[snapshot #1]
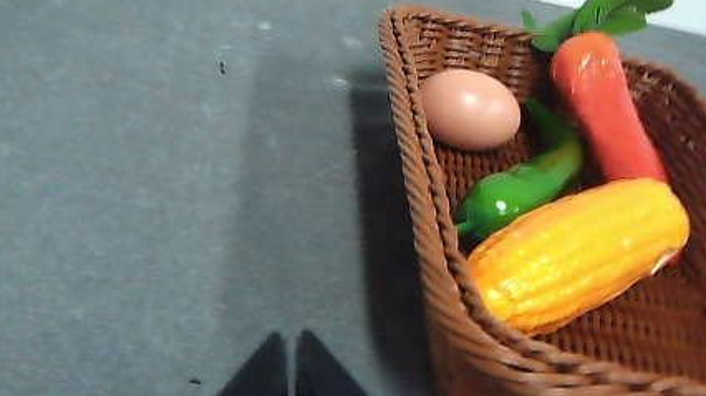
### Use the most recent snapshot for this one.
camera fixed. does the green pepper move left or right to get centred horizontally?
left

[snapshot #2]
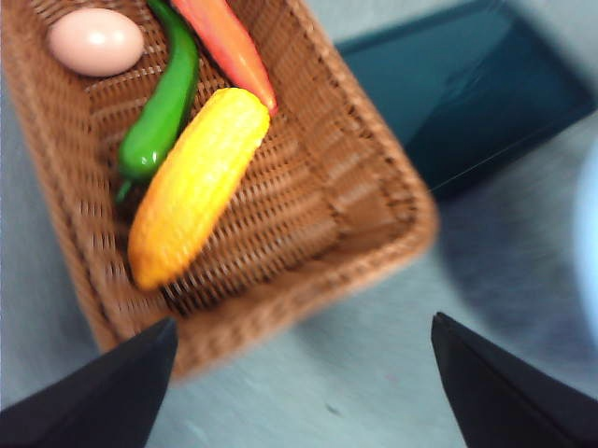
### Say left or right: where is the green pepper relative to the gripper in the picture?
left

